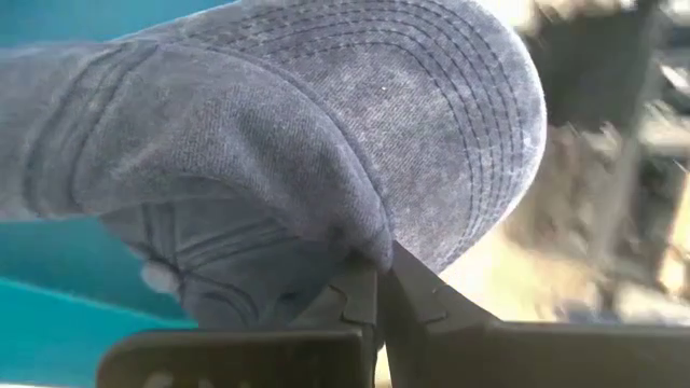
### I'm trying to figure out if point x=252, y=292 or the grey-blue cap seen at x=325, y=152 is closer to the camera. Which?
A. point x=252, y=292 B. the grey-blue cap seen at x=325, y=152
B. the grey-blue cap seen at x=325, y=152

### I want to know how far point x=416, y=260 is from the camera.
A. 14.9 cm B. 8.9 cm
B. 8.9 cm

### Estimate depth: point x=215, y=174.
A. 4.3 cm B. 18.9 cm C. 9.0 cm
C. 9.0 cm

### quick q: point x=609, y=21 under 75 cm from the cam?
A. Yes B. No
B. No

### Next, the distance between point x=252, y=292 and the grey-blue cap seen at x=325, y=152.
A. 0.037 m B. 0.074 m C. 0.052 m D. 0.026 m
C. 0.052 m

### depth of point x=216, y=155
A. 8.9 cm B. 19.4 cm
A. 8.9 cm

